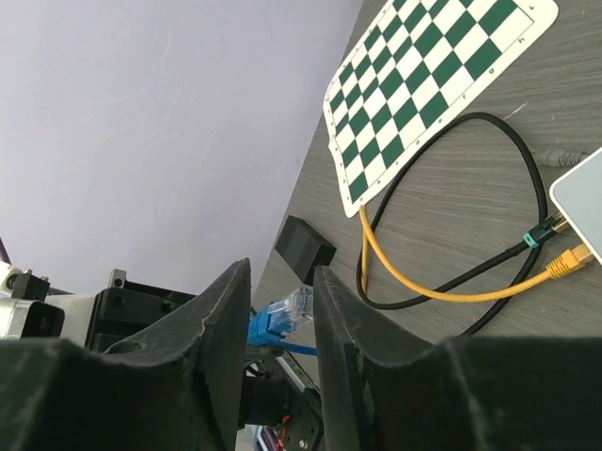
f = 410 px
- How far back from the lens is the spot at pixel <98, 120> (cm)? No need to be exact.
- 68 cm.
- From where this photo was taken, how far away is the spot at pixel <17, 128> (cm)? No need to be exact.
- Its depth is about 63 cm.
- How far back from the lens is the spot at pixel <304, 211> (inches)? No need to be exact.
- Around 28 in.
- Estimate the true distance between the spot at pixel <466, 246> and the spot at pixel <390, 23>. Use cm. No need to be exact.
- Looks like 42 cm.
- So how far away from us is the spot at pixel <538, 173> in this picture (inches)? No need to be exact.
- Depth: 13 in.
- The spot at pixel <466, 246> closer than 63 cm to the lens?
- Yes.
